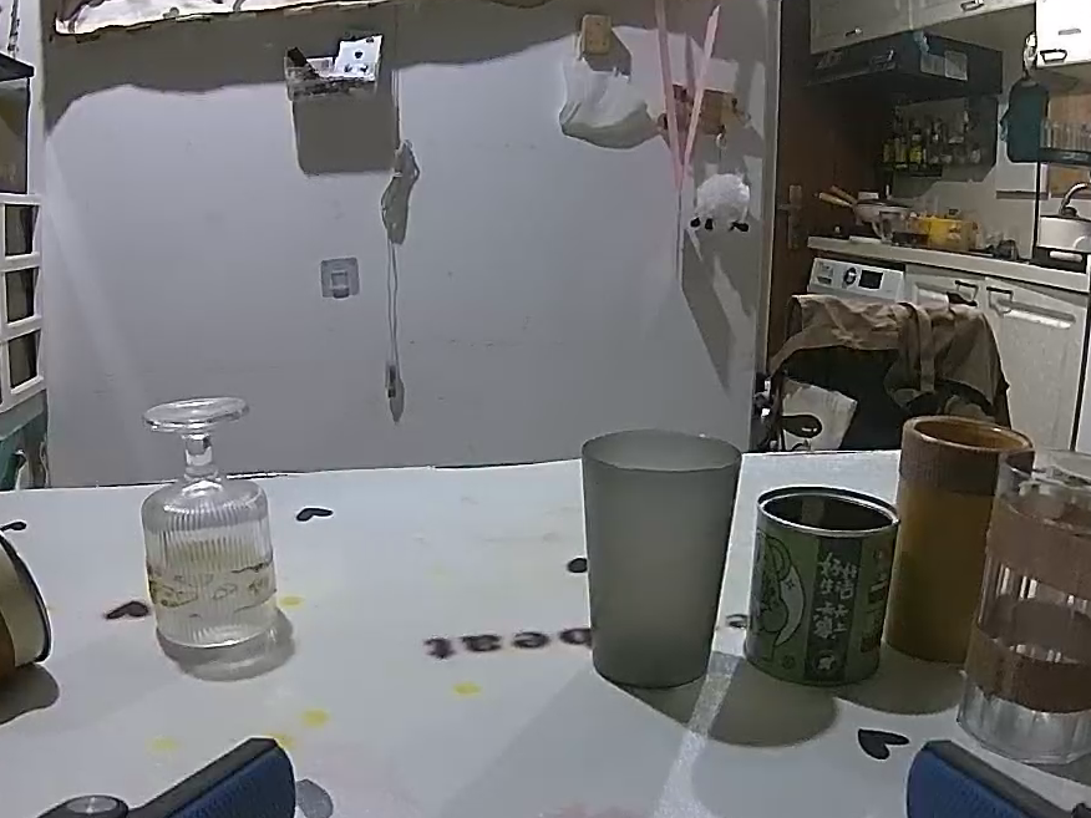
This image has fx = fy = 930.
If objects are stored in an array ordered by image column, with index 0 at the left, which gets the last index: the frosted grey tumbler or the tall brown cylindrical cup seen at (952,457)? Answer: the tall brown cylindrical cup
Sweeping your eyes right to left across the picture, which one do you see second, the frosted grey tumbler or the tall brown cylindrical cup? Answer: the frosted grey tumbler
